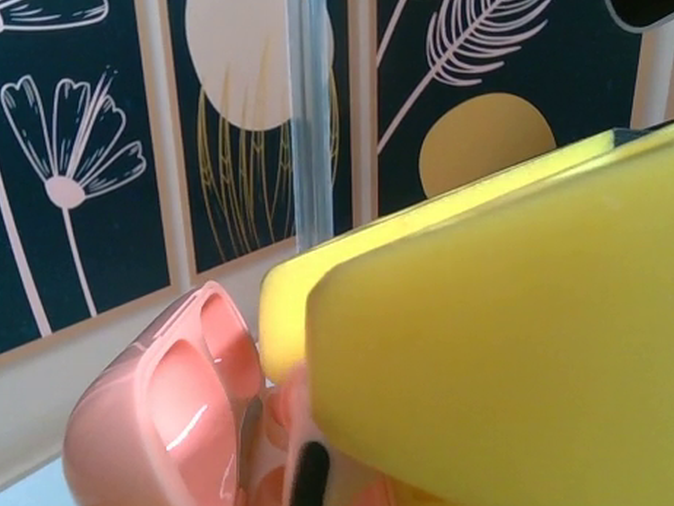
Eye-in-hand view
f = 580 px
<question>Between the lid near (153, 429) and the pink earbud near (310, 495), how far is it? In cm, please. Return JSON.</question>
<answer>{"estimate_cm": 1.8}</answer>
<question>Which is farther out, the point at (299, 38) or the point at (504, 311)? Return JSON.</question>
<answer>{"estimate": "point at (299, 38)"}</answer>
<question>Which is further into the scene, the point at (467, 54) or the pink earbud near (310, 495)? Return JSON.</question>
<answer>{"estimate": "point at (467, 54)"}</answer>
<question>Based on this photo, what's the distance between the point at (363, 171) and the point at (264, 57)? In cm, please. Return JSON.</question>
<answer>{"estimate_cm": 20.6}</answer>
